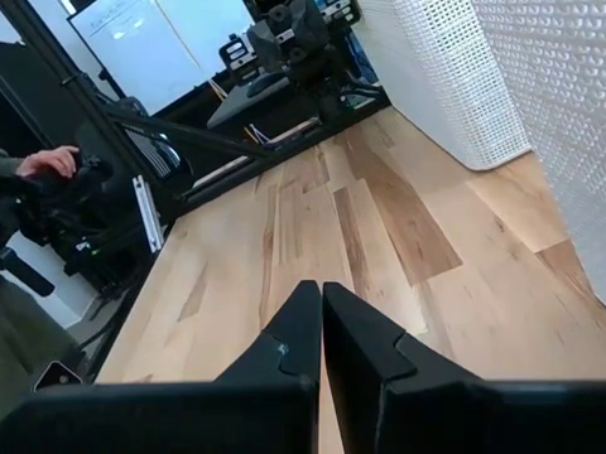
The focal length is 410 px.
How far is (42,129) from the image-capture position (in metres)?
2.16

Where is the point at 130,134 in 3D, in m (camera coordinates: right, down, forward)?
(-0.309, -0.166, 0.727)

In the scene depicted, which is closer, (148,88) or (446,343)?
(446,343)

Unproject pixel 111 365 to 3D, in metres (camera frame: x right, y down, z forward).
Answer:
(-0.218, 0.158, 0.459)

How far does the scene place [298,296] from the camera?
0.313 ft

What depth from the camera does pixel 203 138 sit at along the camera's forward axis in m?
0.74

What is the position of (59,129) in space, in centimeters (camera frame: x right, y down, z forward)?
(-138.1, -55.5, 227.8)

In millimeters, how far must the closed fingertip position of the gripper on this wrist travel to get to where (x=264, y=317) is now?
295

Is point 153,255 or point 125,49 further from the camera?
point 125,49

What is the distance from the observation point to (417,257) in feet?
1.17

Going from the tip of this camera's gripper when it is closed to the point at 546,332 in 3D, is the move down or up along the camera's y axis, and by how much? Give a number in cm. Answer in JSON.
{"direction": "down", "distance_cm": 4.3}

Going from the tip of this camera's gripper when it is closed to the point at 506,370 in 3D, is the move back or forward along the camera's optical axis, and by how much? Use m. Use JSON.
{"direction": "forward", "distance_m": 0.127}

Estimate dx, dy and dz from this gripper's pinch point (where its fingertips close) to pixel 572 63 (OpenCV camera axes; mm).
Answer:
(74, -68, 17)

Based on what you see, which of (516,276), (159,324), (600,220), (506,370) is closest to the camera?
(600,220)

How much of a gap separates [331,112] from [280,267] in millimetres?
378

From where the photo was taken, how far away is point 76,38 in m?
3.12

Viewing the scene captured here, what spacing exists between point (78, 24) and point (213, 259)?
11.065 feet

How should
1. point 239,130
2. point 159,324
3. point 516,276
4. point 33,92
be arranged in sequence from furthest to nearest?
point 33,92
point 239,130
point 159,324
point 516,276

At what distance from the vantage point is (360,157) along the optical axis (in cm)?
59.3

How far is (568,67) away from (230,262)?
0.44m

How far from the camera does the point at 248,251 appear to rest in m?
0.53

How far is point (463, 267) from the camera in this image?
319mm

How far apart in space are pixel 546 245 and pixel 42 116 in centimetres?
257.4

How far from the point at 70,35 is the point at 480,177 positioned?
3.63 m

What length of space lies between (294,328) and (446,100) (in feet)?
1.13

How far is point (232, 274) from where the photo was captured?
49.4 centimetres
